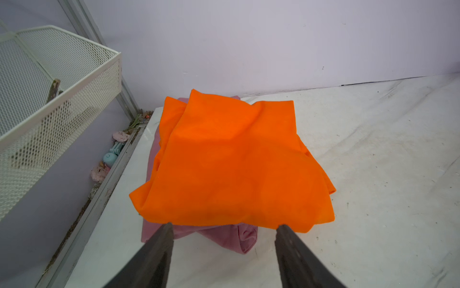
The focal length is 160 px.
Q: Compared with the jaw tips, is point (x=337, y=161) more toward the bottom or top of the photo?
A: top
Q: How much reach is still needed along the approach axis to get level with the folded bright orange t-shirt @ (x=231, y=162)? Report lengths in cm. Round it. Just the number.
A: 11
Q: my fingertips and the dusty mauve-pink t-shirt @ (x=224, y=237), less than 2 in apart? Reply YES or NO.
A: NO
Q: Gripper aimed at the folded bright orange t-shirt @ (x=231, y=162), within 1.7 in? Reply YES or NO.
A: YES
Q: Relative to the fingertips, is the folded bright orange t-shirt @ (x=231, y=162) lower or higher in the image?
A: higher
